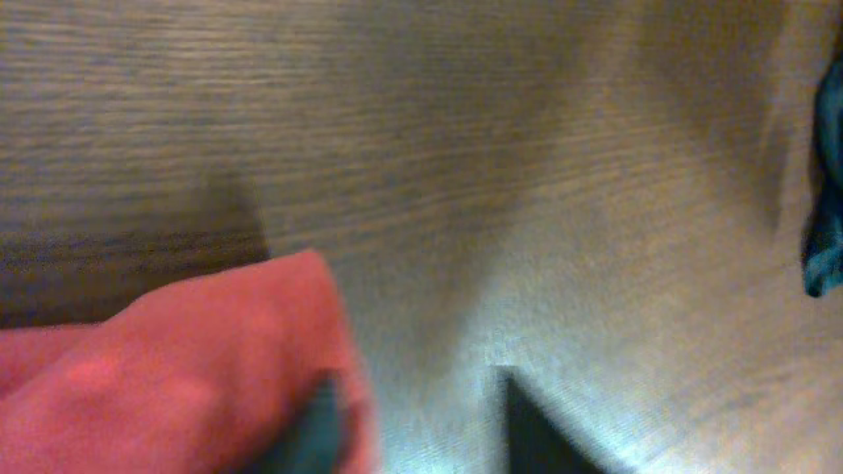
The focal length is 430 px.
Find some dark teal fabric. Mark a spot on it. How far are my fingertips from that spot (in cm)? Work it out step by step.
Where the fingertips would meet: at (418, 389), depth ≈ 9.5 cm
Dark teal fabric: at (823, 248), depth ≈ 32.3 cm
Ahead = object depth - fingertip depth = 32.3 - 9.5 = 22.8 cm
Right of the fingertips ≈ 30.7 cm
Down from the fingertips ≈ -2.6 cm
Distance = √(ahead² + right² + down²) = √(22.8² + 30.7² + (-2.6)²) = 38.3 cm
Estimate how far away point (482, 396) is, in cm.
18.9
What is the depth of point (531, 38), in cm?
19.4
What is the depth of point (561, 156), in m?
0.204
